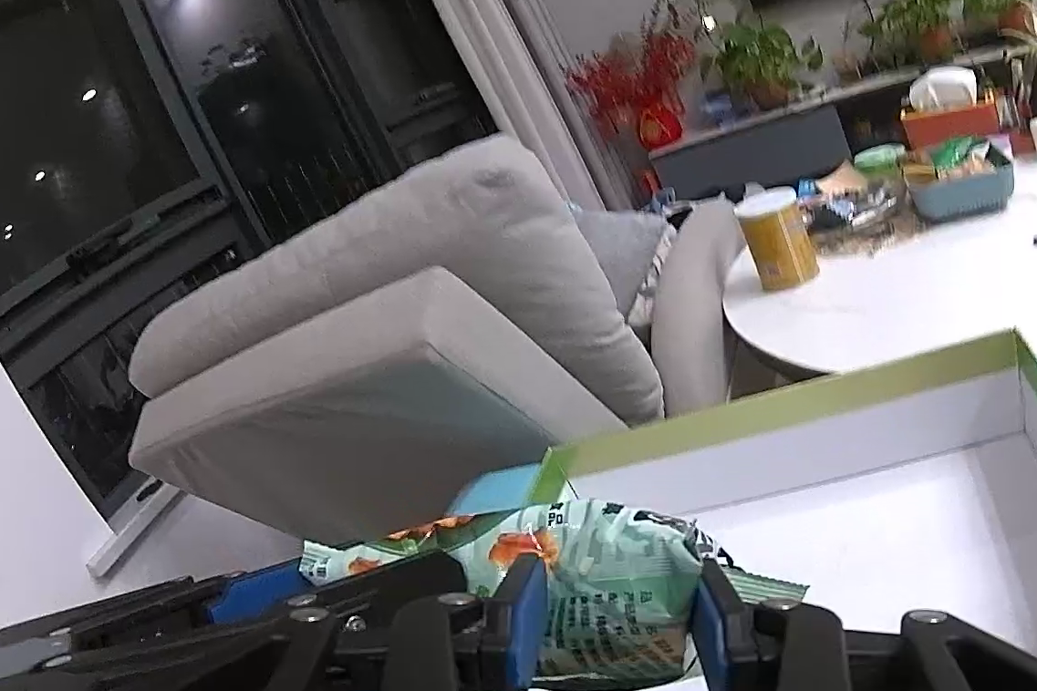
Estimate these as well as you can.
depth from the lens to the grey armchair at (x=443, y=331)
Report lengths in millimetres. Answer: Looks like 466 millimetres.
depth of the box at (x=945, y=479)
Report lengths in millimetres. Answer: Looks like 329 millimetres.
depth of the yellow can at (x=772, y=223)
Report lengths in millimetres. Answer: Looks like 809 millimetres.
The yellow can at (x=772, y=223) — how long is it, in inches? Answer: Approximately 5.0 inches.
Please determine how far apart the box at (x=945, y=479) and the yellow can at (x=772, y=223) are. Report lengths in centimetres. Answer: Looks like 55.0 centimetres.
